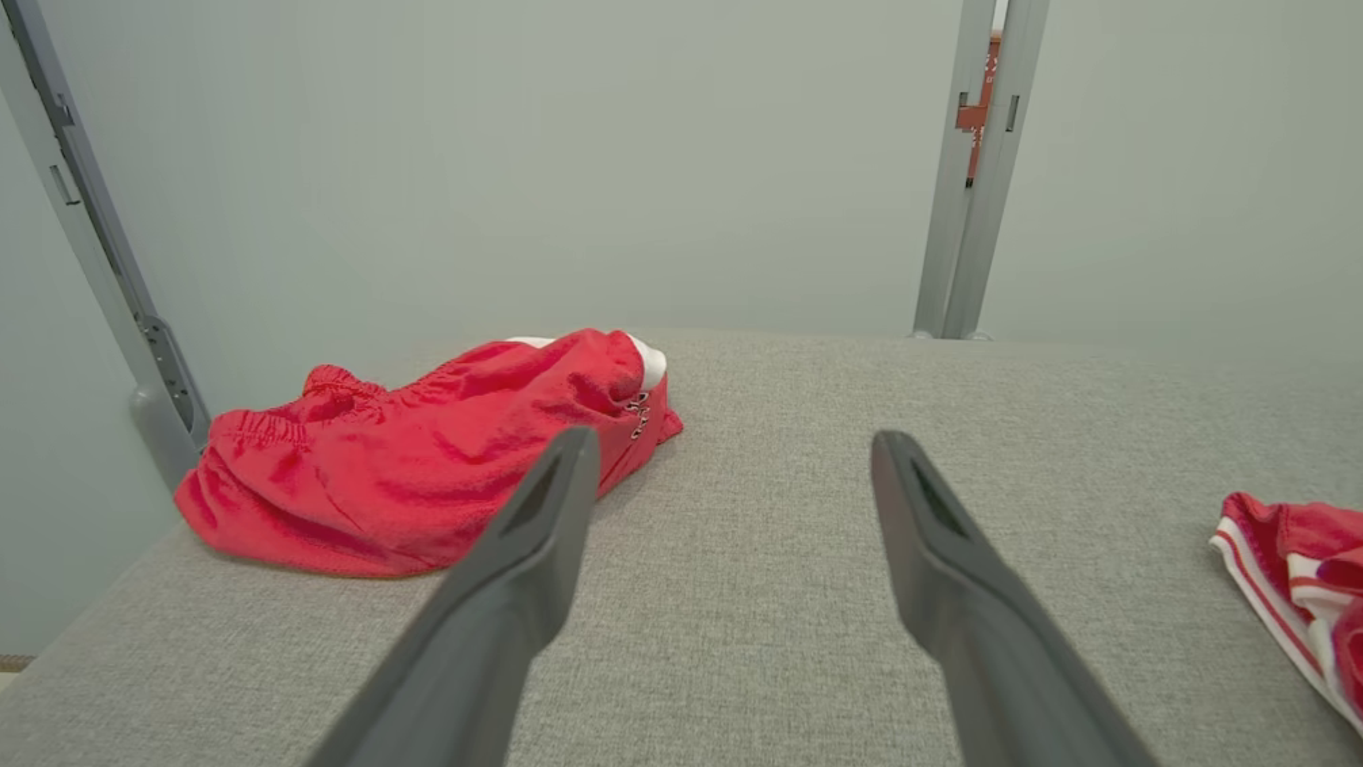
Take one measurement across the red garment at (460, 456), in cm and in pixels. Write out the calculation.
Actual span: about 24.8 cm
Endpoints: (176, 496), (680, 426)
Span in pixels = sqrt((680 - 176)^2 + (496 - 426)^2) = 509 px
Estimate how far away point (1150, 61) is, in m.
0.636
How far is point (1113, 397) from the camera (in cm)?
38.6
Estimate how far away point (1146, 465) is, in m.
0.324
